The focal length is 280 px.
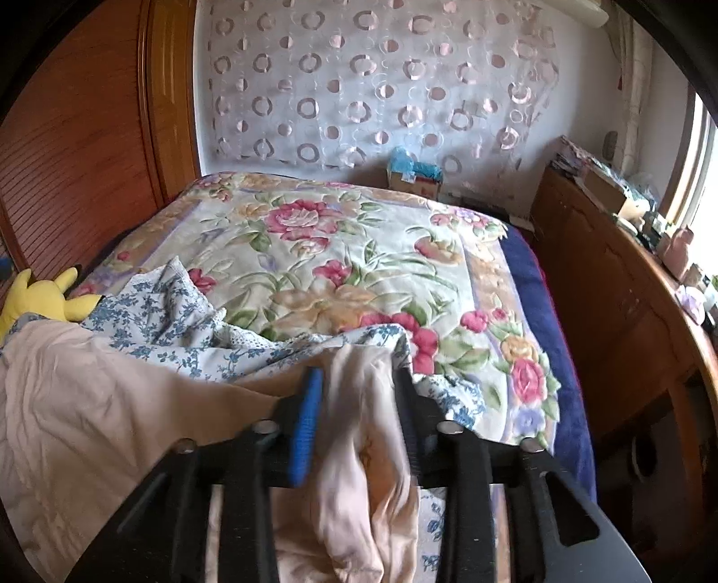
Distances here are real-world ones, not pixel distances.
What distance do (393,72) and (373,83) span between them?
138 mm

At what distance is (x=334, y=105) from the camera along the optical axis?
4.545 feet

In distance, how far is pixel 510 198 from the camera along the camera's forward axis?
1.606m

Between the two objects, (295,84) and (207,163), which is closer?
(295,84)

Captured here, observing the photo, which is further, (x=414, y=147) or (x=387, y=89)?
(x=414, y=147)

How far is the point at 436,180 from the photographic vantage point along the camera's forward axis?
1.547m

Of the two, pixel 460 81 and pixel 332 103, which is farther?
pixel 332 103

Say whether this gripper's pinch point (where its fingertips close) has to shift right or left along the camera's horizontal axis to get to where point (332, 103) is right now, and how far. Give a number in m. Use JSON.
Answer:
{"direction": "left", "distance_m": 0.153}

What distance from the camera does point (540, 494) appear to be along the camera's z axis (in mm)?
46

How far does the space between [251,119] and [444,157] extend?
127.7 centimetres

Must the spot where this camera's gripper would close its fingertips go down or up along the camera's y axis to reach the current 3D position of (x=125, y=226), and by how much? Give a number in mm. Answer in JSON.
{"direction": "up", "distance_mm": 328}

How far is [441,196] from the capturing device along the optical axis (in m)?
1.667

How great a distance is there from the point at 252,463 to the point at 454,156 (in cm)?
185.2

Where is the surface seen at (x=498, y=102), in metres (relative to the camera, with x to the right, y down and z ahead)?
(0.835, -1.197, 1.187)

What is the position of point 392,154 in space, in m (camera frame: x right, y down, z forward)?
(0.220, -0.948, 1.587)

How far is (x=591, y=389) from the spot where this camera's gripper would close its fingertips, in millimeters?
1321

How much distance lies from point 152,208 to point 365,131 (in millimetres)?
1275

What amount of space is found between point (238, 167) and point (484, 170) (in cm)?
169.2

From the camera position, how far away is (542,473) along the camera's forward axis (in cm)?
5.3

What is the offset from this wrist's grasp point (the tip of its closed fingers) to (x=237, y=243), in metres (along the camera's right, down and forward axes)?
(-0.277, -0.177, 0.463)

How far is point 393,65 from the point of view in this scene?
1.161 meters

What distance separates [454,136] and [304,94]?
3.131ft

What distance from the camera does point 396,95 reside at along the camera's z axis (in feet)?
4.281

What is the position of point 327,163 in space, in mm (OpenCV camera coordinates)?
(-200, -926, 1668)

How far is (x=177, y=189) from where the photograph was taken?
0.997 meters
